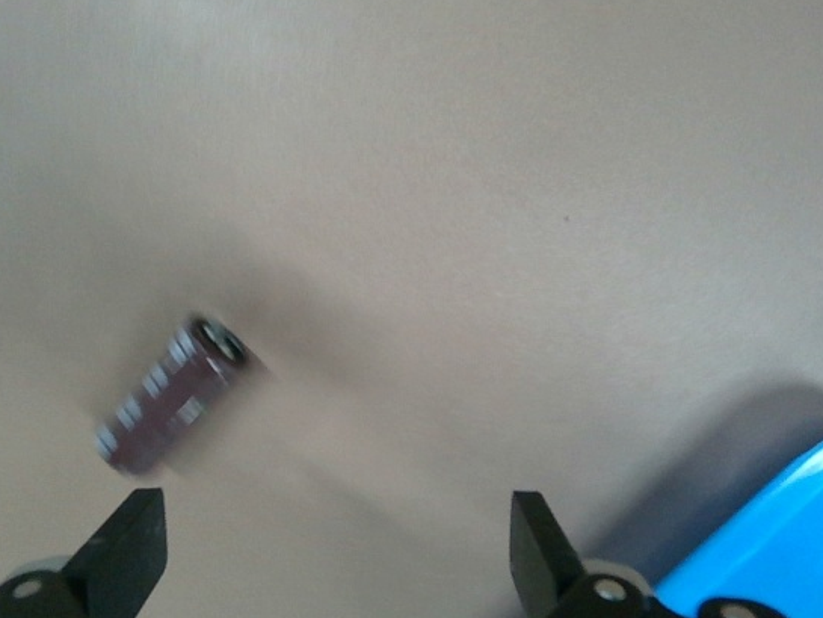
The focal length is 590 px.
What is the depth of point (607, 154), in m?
0.226
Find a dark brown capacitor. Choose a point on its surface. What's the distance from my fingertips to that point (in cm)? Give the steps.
Where the fingertips would meet: pixel (338, 522), depth ≈ 16.4 cm
Dark brown capacitor: pixel (169, 396), depth ≈ 21.8 cm
Forward = object depth - fingertip depth = 21.8 - 16.4 = 5.4 cm
Right of the fingertips ≈ -6.6 cm
Down from the fingertips ≈ -2.7 cm
Total distance = sqrt(forward^2 + right^2 + down^2) = sqrt(5.4^2 + (-6.6)^2 + (-2.7)^2) = 8.9 cm
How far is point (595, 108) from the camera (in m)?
0.223
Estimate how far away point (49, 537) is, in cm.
25.8
